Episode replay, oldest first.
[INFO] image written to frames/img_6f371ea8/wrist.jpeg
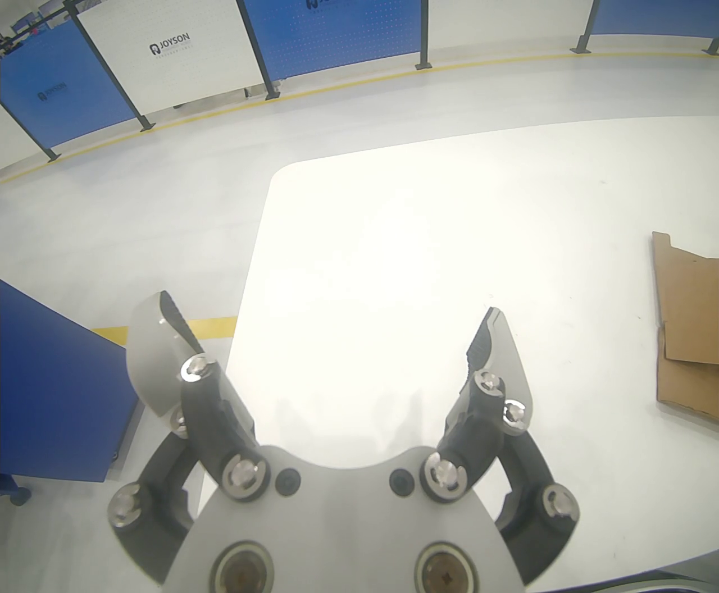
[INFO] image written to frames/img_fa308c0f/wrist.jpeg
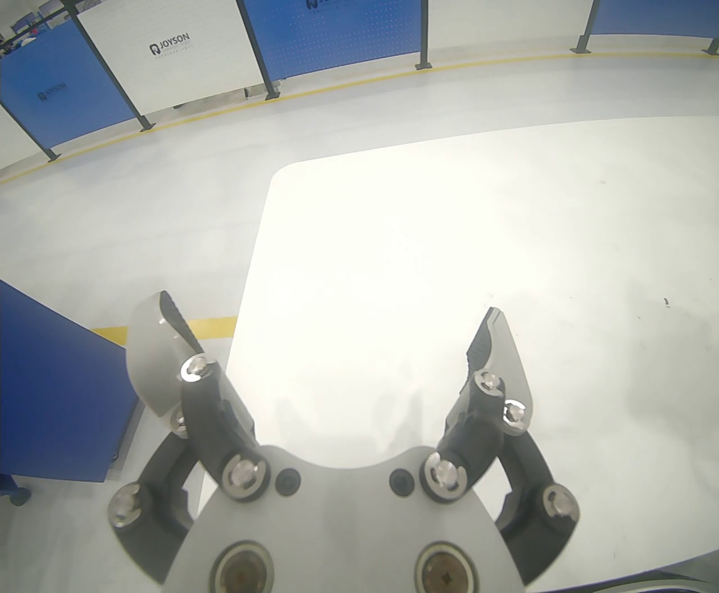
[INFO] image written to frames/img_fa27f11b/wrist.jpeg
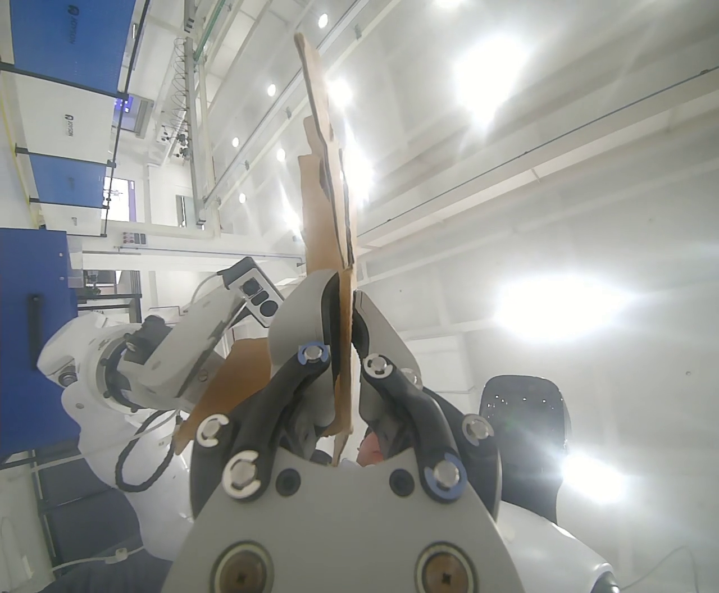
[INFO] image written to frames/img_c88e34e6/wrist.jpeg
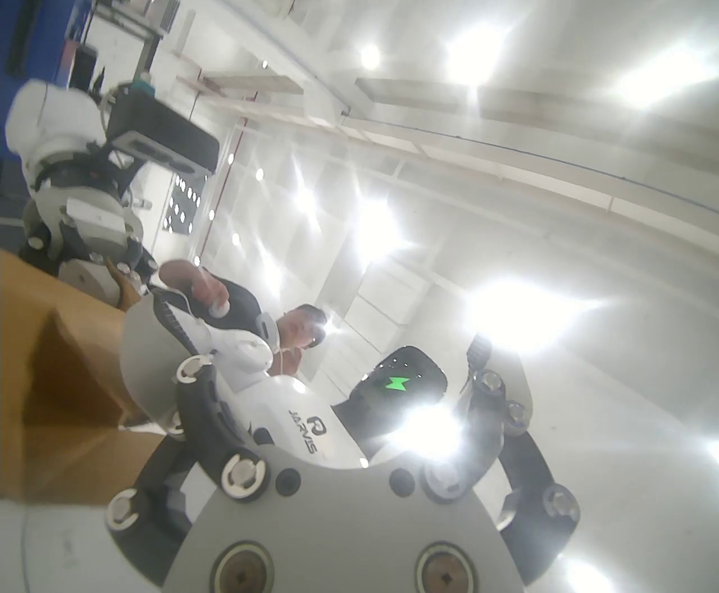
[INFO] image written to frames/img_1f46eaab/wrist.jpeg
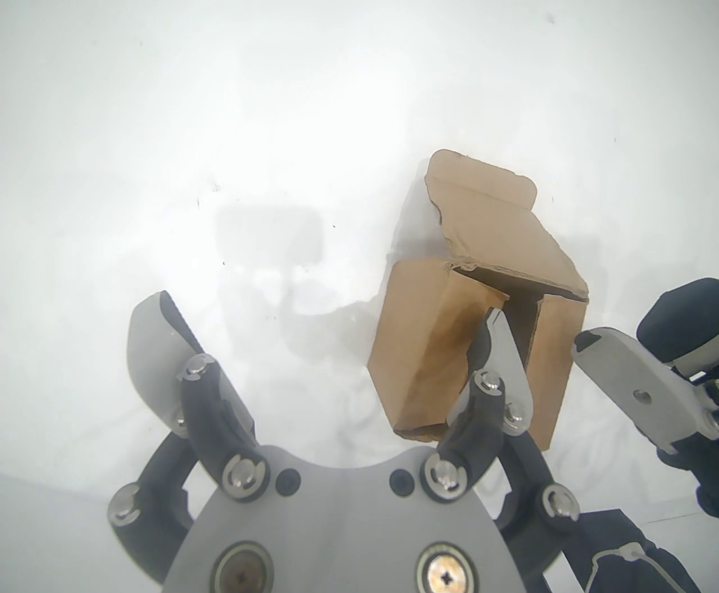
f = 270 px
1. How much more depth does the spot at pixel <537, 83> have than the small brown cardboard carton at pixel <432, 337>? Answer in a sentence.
From the camera, the spot at pixel <537, 83> is more distant than the small brown cardboard carton at pixel <432, 337> by 2.7 in.
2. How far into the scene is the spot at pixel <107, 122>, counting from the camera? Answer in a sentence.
The camera sees the spot at pixel <107, 122> at a depth of 6.5 in.
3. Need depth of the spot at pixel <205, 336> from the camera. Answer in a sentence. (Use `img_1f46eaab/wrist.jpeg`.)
From the lens, the spot at pixel <205, 336> is about 7.3 in away.
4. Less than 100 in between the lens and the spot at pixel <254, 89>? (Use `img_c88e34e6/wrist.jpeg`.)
Nope.
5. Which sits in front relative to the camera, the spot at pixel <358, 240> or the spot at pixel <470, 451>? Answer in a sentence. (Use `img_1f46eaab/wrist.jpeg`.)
Of the spot at pixel <358, 240> and the spot at pixel <470, 451>, the shallower in depth is the spot at pixel <470, 451>.
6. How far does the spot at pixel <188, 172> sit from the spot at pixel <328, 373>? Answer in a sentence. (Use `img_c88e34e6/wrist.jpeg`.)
As the crow flies, the spot at pixel <328, 373> to the spot at pixel <188, 172> is 224.6 in.
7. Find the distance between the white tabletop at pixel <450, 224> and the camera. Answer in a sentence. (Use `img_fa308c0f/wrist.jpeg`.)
The picture puts the white tabletop at pixel <450, 224> at a depth of 14.6 in.
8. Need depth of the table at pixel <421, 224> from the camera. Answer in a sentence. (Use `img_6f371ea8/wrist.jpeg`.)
Seen from the camera, the table at pixel <421, 224> lies at a depth of 14.8 in.
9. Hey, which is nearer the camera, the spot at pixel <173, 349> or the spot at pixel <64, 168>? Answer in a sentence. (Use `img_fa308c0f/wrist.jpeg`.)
Looking at the spot at pixel <173, 349> and the spot at pixel <64, 168>, the camera sits closer to the spot at pixel <173, 349>.
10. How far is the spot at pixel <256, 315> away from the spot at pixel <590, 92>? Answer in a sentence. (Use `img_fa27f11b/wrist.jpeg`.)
The real-world distance between the spot at pixel <256, 315> and the spot at pixel <590, 92> is approximately 170.0 in.
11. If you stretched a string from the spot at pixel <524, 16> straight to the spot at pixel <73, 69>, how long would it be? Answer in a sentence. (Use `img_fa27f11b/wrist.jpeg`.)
Between the spot at pixel <524, 16> and the spot at pixel <73, 69>, the distance is 183.6 in.
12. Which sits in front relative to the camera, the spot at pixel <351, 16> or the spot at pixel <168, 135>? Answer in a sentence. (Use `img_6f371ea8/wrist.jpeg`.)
Between the spot at pixel <351, 16> and the spot at pixel <168, 135>, the lens is nearest to the spot at pixel <351, 16>.
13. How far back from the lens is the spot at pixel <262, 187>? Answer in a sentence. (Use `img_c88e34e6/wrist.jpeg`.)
The spot at pixel <262, 187> appears at a camera distance of 272.7 in.
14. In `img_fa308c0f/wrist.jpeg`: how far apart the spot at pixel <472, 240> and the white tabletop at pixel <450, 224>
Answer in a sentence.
The vector from the spot at pixel <472, 240> to the white tabletop at pixel <450, 224> has a length of 1.6 in.
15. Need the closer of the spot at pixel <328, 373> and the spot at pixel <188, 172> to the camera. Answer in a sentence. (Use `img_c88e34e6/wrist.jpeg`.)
Of the spot at pixel <328, 373> and the spot at pixel <188, 172>, the shallower in depth is the spot at pixel <188, 172>.
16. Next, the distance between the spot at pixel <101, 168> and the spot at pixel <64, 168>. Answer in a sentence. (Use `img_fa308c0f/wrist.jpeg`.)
The estimated distance from the spot at pixel <64, 168> to the spot at pixel <101, 168> is 33.9 in.
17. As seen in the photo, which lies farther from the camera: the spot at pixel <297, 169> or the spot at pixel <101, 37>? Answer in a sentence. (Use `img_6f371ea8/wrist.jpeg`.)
For the spot at pixel <297, 169> versus the spot at pixel <101, 37>, the deeper object is the spot at pixel <101, 37>.
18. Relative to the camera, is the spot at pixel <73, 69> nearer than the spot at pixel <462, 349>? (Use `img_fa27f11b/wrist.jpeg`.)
Yep.
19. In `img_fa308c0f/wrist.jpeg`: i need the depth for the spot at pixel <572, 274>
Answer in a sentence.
The z-distance from the camera to the spot at pixel <572, 274> is 11.6 in.
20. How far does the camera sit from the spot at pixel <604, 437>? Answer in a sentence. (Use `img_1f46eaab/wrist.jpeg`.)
The camera is separated from the spot at pixel <604, 437> by 8.9 in.
